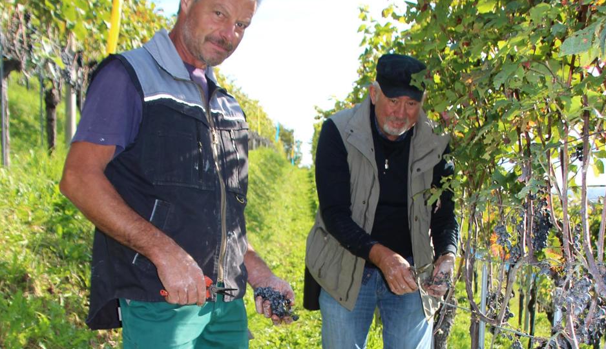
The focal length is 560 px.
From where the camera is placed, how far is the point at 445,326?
3.64 metres

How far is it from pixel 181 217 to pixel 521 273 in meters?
1.51

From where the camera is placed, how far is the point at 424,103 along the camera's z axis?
9.97ft

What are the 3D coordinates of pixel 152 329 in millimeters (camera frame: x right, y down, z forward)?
(-475, 488, 1765)

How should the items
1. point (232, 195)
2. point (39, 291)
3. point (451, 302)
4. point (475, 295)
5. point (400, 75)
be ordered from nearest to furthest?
point (232, 195), point (400, 75), point (451, 302), point (39, 291), point (475, 295)

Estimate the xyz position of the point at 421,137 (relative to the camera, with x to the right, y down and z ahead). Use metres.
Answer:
(0.57, -0.18, 2.64)

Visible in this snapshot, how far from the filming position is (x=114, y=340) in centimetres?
413

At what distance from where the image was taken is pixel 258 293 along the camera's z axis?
2.15 m

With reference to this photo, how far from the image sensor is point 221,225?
1.92 m

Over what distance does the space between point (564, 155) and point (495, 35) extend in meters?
0.63

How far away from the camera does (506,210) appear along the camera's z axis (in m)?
2.27

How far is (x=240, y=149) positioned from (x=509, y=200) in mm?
1032

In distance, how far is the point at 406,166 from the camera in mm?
2661

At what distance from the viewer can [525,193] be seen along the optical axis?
60.2 inches

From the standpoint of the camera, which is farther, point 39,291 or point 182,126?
point 39,291

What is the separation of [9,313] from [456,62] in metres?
3.01

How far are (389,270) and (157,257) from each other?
1.08 meters

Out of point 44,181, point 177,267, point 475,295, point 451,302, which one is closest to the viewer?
point 177,267

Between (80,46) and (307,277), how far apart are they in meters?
5.78

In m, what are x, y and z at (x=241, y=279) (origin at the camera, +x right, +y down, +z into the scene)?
(-0.23, 0.39, 2.07)

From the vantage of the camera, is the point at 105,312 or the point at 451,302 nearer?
the point at 105,312

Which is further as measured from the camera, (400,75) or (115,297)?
(400,75)

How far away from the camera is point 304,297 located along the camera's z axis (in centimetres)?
282
